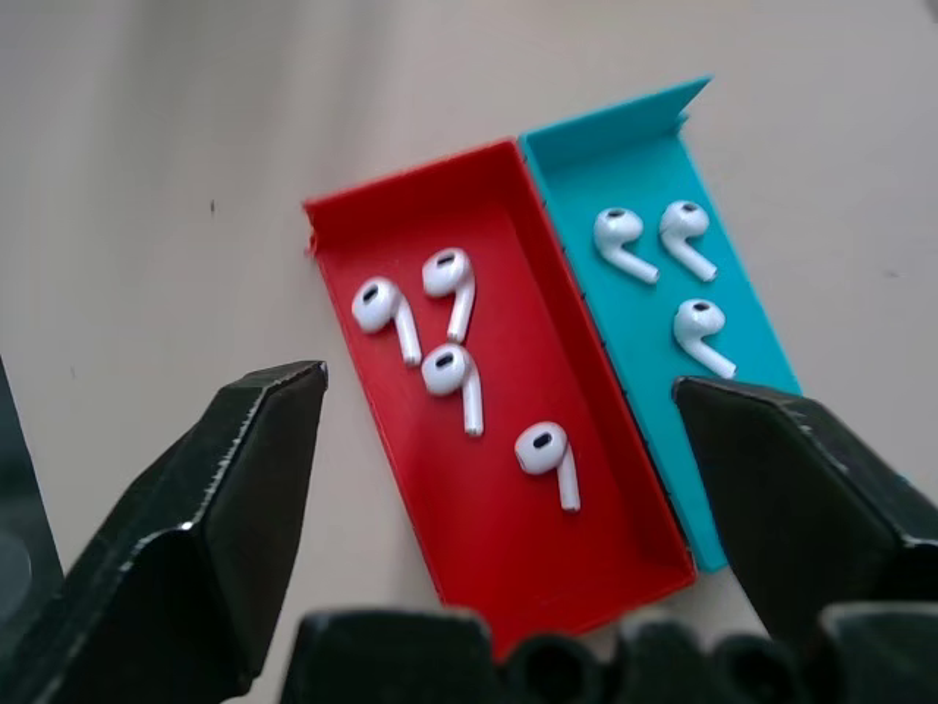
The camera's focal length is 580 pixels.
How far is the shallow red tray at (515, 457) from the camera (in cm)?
17.8
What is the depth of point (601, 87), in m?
0.226
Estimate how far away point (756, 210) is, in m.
0.220
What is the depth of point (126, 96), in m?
0.212
